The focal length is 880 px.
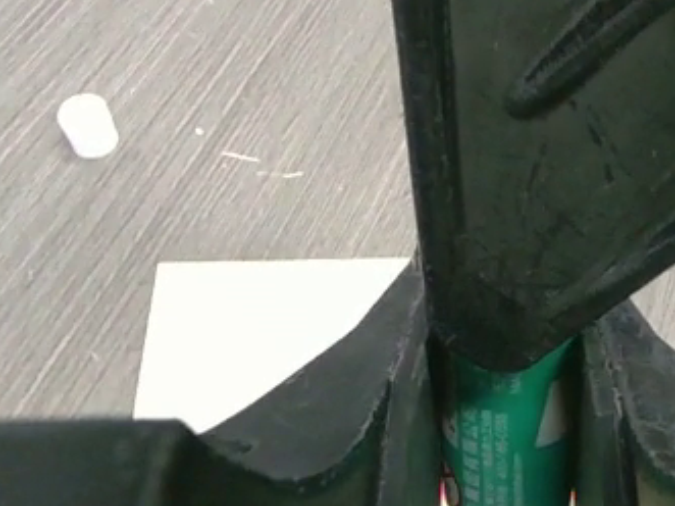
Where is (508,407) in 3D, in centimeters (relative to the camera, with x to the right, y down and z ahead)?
(2.2, 1.9, 11.0)

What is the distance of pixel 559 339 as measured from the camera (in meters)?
0.09

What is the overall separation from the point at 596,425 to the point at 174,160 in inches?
13.48

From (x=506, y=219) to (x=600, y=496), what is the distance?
0.03 metres

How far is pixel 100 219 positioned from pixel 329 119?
0.354 feet

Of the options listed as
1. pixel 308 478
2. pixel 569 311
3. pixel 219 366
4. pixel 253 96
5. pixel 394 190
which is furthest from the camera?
pixel 253 96

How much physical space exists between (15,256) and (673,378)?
34.5 centimetres

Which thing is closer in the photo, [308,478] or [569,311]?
[308,478]

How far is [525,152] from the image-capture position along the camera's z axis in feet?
0.26

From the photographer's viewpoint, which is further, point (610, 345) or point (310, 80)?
point (310, 80)

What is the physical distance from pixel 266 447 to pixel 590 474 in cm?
4.4

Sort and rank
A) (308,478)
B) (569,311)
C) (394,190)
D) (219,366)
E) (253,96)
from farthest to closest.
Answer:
1. (253,96)
2. (394,190)
3. (219,366)
4. (569,311)
5. (308,478)

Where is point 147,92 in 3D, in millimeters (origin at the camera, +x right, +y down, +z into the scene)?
(-86, -76, 435)

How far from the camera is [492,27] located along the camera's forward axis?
7.2cm

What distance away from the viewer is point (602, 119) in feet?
0.24

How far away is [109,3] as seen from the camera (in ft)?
1.53

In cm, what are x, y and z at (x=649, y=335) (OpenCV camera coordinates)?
(3.9, 1.0, 10.5)

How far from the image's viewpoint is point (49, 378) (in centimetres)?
36.4

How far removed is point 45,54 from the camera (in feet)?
1.48

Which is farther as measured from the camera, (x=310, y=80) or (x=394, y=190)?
(x=310, y=80)

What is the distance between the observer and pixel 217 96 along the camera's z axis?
432 mm

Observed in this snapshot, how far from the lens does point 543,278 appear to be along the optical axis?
8.7cm

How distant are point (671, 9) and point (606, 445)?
0.04 m
